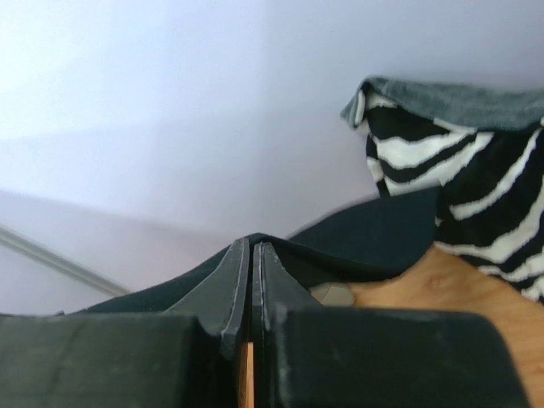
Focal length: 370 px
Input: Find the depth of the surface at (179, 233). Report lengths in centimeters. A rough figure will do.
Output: 87 cm
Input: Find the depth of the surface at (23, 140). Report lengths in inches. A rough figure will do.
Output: 26 in
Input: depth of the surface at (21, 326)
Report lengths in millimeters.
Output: 32 mm
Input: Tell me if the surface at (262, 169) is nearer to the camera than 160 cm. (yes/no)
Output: yes
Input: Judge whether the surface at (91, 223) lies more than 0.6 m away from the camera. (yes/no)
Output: yes
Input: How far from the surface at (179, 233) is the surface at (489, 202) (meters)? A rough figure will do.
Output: 0.63 m
